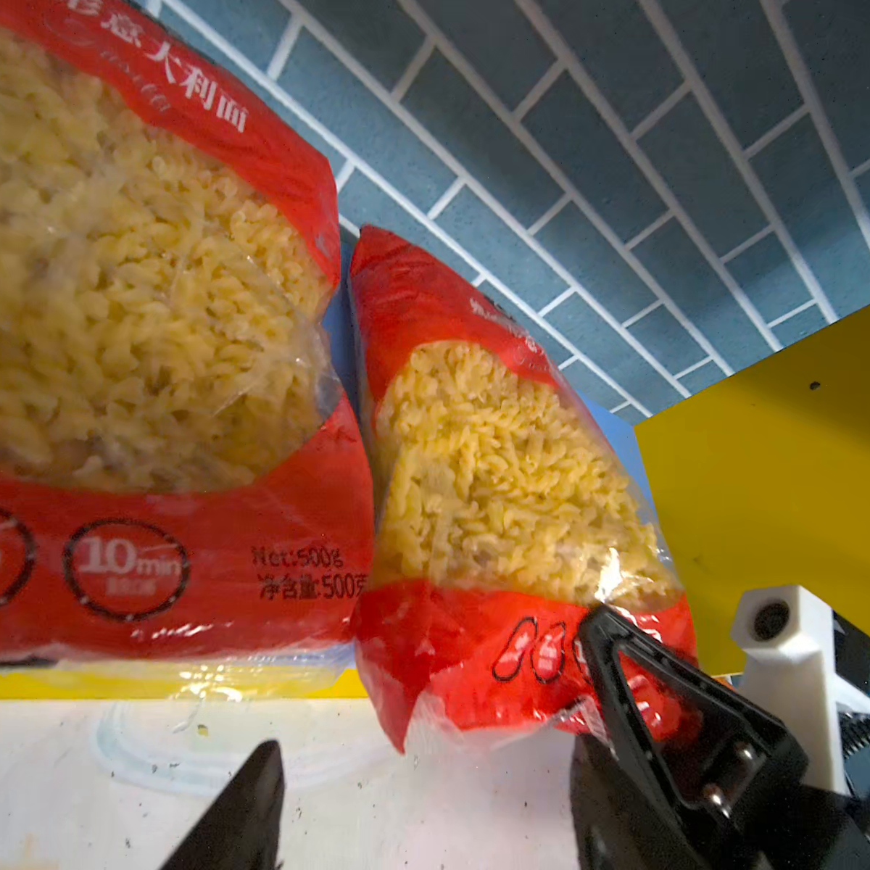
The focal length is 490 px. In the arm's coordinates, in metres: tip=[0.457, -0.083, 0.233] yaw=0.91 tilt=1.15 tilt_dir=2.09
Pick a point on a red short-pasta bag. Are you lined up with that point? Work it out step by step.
Red short-pasta bag: at (518, 536)
Where the gripper would land if lowered straight down: (121, 782)
Error right in the image ~ 0.051 m
Error up in the image ~ 0.061 m
Image right, in the arm's axes = (cos(yaw), sin(yaw)) = (cos(0.91), sin(0.91)) = (0.614, 0.790)
Image up, in the arm's axes = (-sin(yaw), cos(yaw)) = (-0.790, 0.614)
Move = error right * image right + error up * image up = 0.051 * (0.614, 0.790) + 0.061 * (-0.790, 0.614) = (-0.017, 0.078) m
Goal = tip + move = (0.457, -0.083) + (-0.017, 0.078) = (0.440, -0.005) m
Length of the move = sqrt((-0.017)**2 + 0.078**2) = 0.080 m
Lined up (within 0.02 m)? 0.080 >= 0.02, so no
